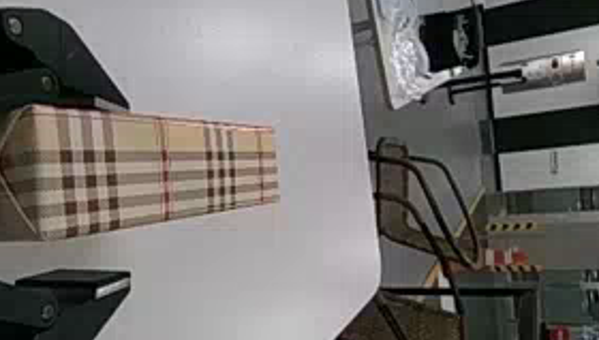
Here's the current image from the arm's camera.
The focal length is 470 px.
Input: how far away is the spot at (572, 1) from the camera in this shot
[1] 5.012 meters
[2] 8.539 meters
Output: [2] 8.539 meters
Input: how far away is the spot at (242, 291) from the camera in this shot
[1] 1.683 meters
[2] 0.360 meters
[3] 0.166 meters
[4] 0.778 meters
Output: [2] 0.360 meters
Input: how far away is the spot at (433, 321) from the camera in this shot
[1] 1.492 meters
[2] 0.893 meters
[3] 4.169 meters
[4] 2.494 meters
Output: [1] 1.492 meters
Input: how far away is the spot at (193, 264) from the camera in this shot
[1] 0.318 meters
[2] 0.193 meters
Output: [1] 0.318 meters
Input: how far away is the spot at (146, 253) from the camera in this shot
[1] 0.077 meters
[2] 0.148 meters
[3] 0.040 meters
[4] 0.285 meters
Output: [4] 0.285 meters
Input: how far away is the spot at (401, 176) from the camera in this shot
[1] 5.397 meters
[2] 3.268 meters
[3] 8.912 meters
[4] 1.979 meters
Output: [4] 1.979 meters
